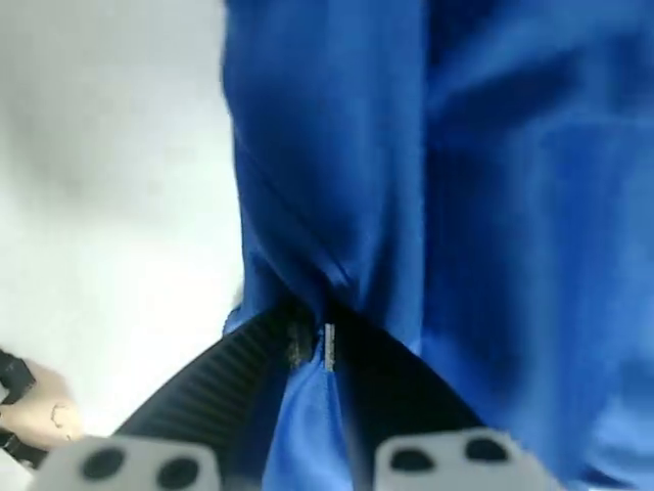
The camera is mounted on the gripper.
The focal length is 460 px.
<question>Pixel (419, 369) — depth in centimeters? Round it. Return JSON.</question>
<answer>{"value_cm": 10}</answer>
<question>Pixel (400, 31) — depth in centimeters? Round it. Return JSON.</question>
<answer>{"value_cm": 10}</answer>
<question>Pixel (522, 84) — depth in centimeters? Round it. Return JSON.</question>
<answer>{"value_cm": 10}</answer>
